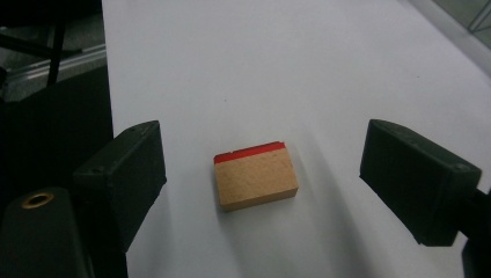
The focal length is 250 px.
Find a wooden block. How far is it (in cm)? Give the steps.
Location: (256, 176)
Opposite edges: (216, 184), (294, 167)
Apparent span = sqrt((294 - 216)^2 + (184 - 167)^2) = 80 px
Real span: about 3.6 cm
Distance from the camera = focal length * real span / apparent span = 250 * 3.6 / 80 = 11.2 cm
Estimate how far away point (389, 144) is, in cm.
7.8
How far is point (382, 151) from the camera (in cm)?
8.1
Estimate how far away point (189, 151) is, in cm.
13.9
